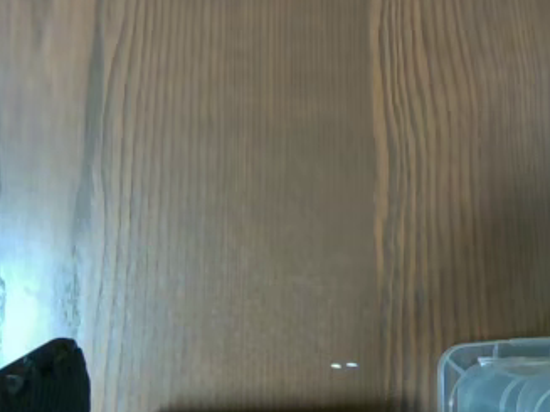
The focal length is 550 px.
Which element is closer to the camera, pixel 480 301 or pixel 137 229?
pixel 137 229

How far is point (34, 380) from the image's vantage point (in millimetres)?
84

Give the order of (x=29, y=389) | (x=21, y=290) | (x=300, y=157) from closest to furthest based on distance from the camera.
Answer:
(x=29, y=389)
(x=21, y=290)
(x=300, y=157)

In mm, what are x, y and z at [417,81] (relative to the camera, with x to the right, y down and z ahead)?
(108, -94, 399)

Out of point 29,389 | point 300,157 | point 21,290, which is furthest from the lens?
point 300,157

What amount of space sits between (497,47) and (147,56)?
265mm

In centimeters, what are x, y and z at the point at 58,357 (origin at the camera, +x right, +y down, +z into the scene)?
(-3.4, 2.4, 9.1)

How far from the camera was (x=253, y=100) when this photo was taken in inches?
14.93

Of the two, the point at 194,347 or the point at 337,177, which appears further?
the point at 337,177

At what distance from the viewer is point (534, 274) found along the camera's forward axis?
39.2 cm

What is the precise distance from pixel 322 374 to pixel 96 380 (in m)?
0.139

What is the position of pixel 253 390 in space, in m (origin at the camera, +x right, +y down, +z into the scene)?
(-0.013, 0.117, 0.356)

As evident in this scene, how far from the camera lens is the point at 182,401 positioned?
0.350m

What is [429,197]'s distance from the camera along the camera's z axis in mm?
389

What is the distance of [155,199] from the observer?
362 mm

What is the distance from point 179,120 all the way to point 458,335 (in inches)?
9.58

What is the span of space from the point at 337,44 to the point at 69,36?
0.600 ft

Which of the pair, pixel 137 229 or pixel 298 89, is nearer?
pixel 137 229

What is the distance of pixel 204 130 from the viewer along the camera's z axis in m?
0.372

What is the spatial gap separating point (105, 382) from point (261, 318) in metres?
0.101

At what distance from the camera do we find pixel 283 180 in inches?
14.78

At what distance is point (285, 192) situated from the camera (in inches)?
14.75

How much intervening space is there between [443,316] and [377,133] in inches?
5.42
